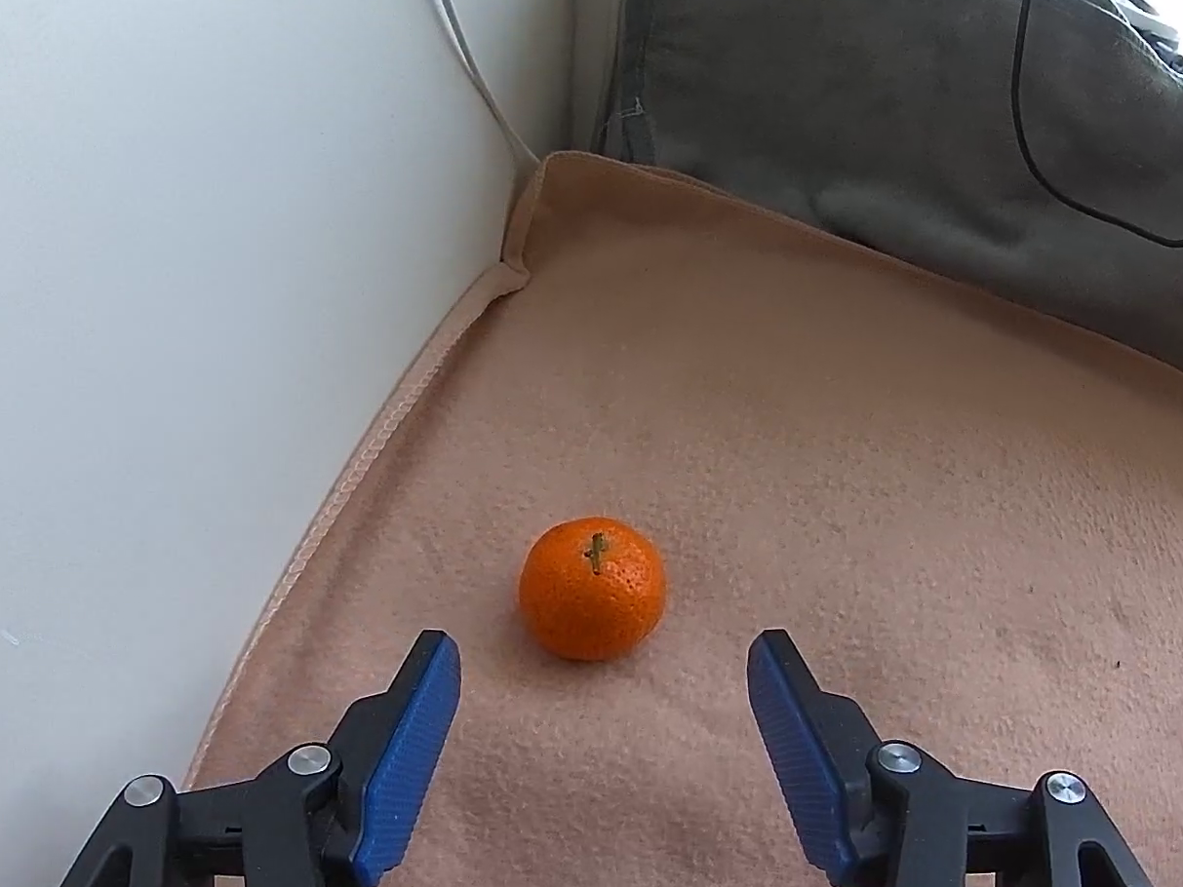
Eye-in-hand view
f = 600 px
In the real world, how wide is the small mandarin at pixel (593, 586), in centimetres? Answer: ~3.8 centimetres
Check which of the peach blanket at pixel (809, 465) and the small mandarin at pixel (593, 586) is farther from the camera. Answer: The peach blanket
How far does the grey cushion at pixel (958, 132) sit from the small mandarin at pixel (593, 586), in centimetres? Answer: ~27.8 centimetres
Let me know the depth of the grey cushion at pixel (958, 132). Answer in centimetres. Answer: ~22.0 centimetres
